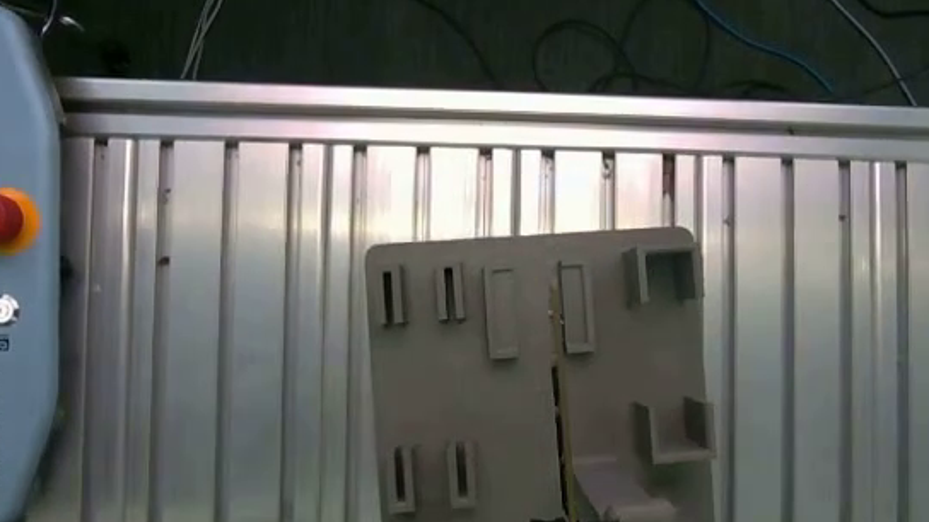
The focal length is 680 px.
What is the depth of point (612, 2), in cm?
131.0
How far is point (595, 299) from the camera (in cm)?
42.4
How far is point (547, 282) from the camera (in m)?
0.423
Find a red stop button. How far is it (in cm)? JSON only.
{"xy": [5, 214], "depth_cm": 35.6}
